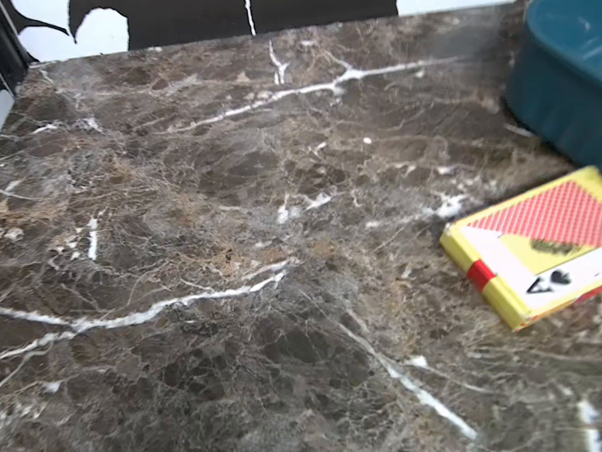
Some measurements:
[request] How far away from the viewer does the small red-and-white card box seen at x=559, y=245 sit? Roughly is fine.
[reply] 26 cm
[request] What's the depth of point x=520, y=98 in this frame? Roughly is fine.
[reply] 34 cm
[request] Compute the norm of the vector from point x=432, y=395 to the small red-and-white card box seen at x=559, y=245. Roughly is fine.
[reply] 11 cm
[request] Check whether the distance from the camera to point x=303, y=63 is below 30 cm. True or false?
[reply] false
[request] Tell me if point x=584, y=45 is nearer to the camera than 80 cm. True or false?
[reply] true
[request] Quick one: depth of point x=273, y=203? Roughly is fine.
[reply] 30 cm
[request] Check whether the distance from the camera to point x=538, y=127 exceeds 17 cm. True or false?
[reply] true
